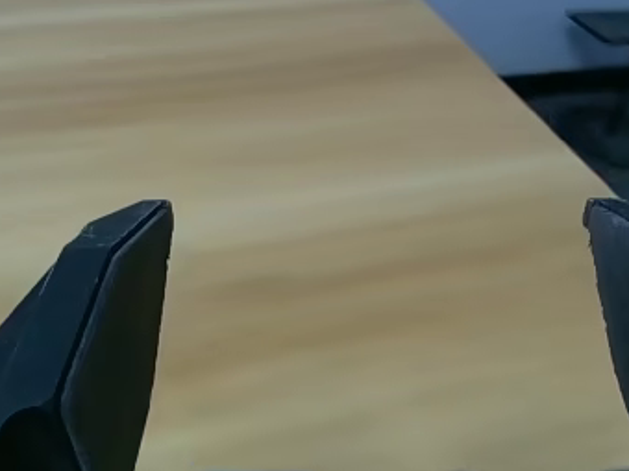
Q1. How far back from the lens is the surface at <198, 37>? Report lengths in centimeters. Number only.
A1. 45.2

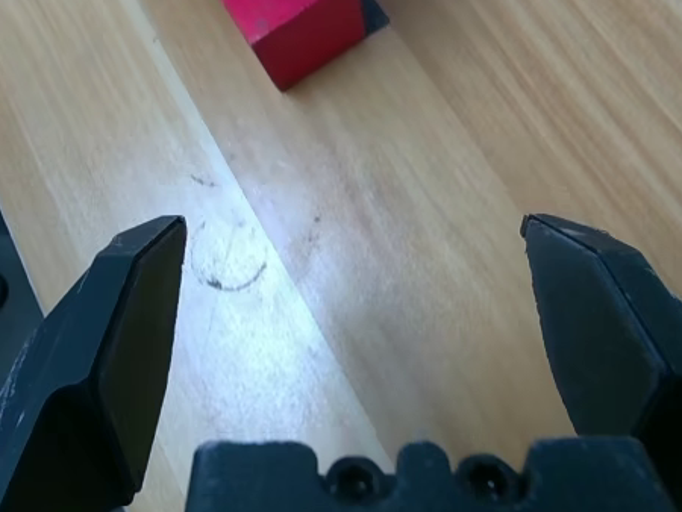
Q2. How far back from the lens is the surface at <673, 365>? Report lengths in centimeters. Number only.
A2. 8.2

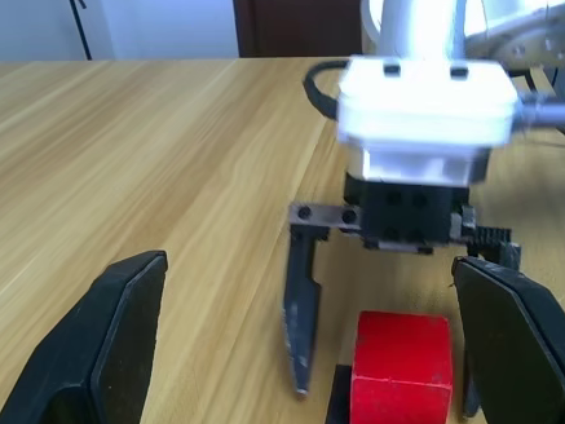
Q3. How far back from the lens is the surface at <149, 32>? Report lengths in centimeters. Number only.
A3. 241.3

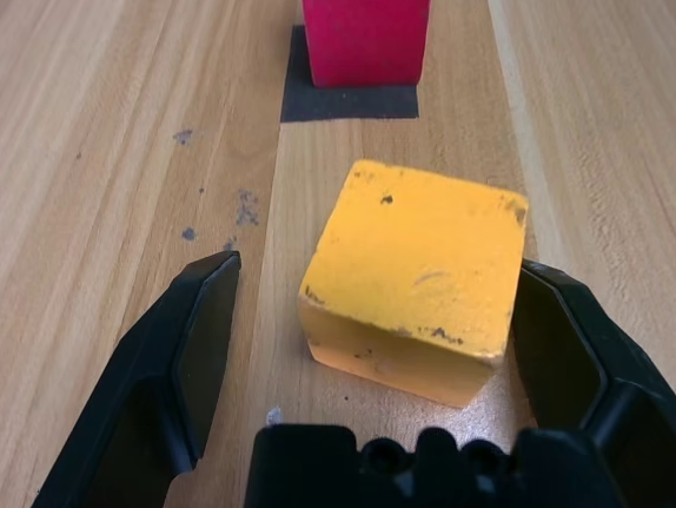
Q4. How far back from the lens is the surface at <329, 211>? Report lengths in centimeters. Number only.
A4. 14.3

